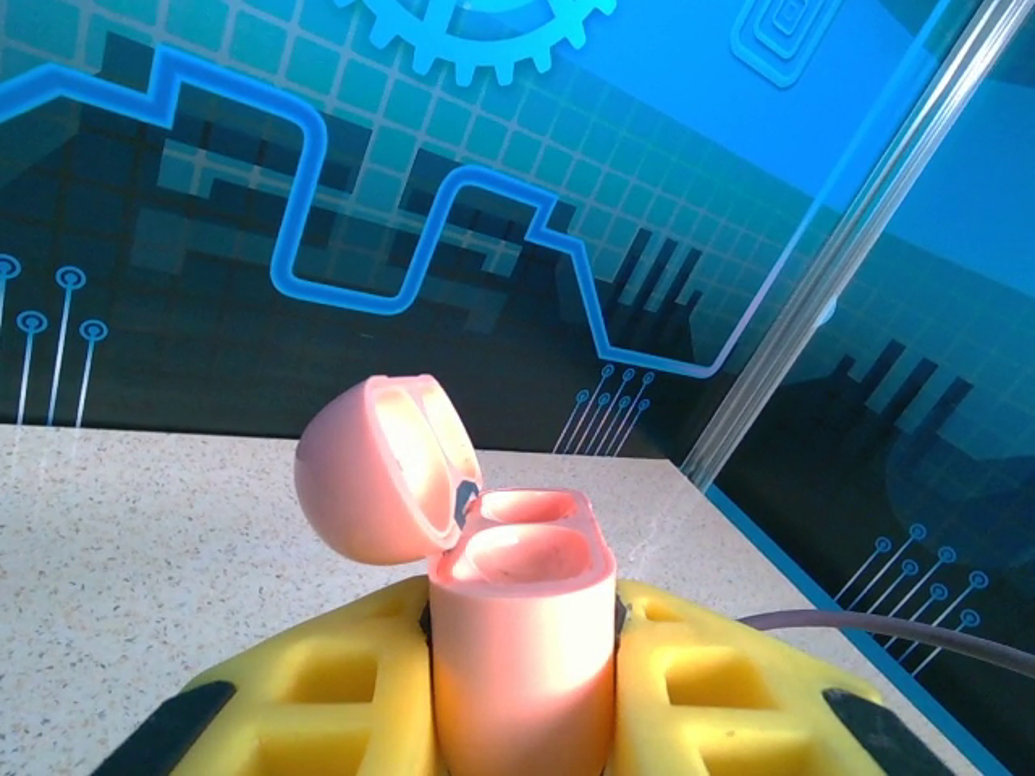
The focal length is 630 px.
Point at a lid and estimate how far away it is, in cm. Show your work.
Pixel: (385, 461)
Edges: (346, 393), (427, 555)
Size in pixels = √((427 − 346)² + (555 − 393)²) = 181 px
True size ≈ 2.2 cm
Depth = focal length × true size ÷ size in pixels = 630 × 2.2 ÷ 181 = 7.7 cm
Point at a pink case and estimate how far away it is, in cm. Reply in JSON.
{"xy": [526, 653], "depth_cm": 6.3}
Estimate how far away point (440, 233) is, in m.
0.561
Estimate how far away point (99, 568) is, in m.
0.398
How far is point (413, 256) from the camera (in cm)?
56.1
